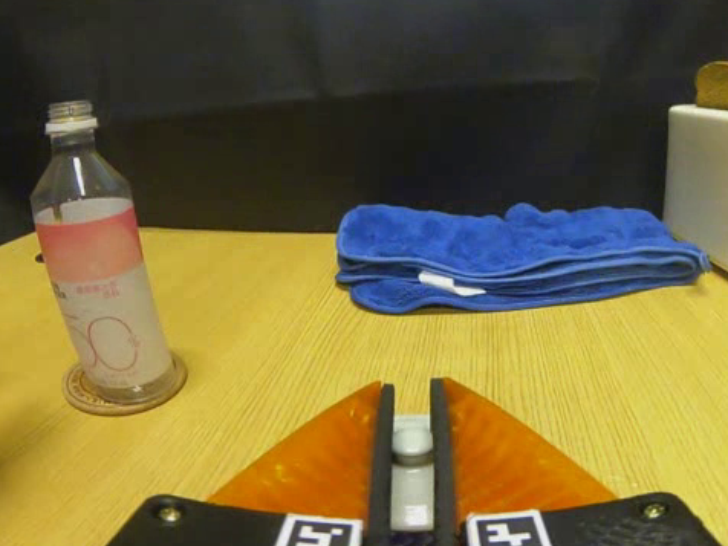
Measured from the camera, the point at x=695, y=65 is 44.5 cm away.
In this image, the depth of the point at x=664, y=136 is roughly 49.2 cm.
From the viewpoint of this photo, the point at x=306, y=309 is 40.9 cm away.
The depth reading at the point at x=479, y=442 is 11.2 cm.
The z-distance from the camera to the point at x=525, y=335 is 33.6 cm.
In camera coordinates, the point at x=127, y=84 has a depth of 56.6 cm.
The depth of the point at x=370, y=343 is 34.7 cm.
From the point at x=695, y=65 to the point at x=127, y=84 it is 74.8 cm.
